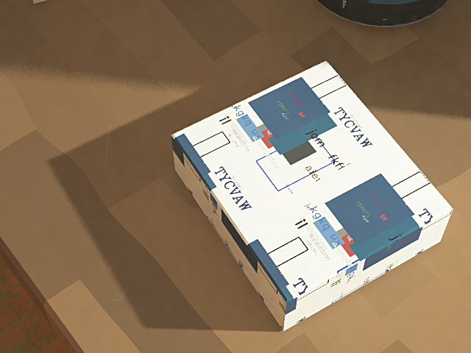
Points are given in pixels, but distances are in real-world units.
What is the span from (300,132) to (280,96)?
0.062 feet

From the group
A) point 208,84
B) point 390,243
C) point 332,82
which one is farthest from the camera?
point 208,84

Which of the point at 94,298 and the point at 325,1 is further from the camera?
the point at 325,1

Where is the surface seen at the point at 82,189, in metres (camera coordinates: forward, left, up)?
(0.358, 0.063, -0.005)

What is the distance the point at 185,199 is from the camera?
0.355 m

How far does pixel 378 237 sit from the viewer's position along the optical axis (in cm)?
31.5

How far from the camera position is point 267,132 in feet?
1.118

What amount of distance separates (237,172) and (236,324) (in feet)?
0.187

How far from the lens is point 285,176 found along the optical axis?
0.329 m

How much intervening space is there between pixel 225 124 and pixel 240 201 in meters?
0.036

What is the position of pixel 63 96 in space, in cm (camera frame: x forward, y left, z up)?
(38.4, 7.6, 3.5)

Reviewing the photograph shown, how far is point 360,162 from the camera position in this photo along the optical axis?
333 millimetres

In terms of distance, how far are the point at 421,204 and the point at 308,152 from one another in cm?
4.7

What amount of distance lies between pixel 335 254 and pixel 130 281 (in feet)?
0.264

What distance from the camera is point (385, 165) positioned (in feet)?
1.088

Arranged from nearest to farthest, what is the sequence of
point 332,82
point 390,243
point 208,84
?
point 390,243 < point 332,82 < point 208,84

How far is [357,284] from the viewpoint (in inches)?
12.92

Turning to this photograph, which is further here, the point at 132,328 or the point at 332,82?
the point at 332,82

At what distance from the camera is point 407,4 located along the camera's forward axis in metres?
0.388

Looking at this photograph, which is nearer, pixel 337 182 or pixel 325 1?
pixel 337 182

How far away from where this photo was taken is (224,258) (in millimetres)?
341

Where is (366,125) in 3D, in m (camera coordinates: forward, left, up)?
(0.342, -0.051, 0.020)
